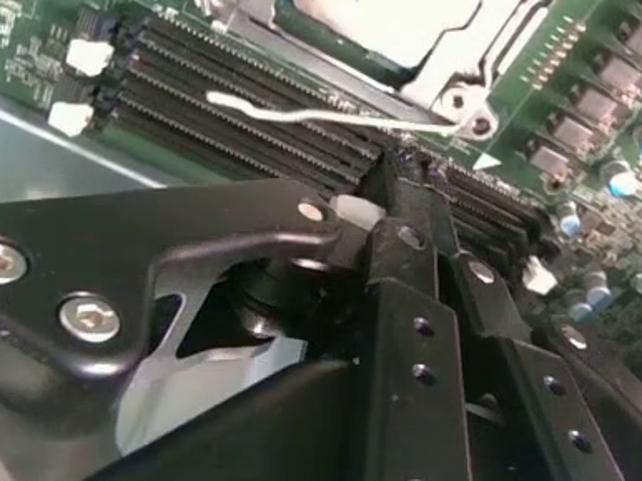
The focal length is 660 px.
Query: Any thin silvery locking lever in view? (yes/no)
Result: yes
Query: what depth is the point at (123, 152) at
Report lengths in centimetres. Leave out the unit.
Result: 20.9
